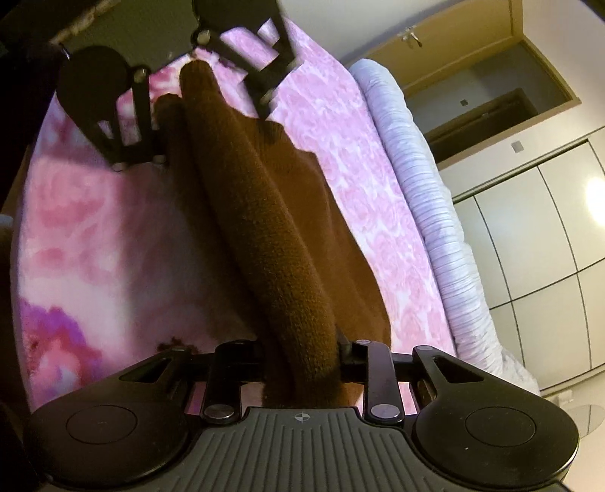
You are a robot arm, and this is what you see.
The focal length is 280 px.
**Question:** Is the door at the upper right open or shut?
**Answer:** Open

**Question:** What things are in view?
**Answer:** Brown cloth, black grippers, pink floral bedding, rolled pale quilt, door, paneled wall

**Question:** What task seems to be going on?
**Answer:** Folding or handling brown cloth

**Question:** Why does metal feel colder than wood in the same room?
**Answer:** Metal conducts heat away from your skin faster than wood does.

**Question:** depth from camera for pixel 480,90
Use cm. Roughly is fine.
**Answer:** Close to 223 centimeters.

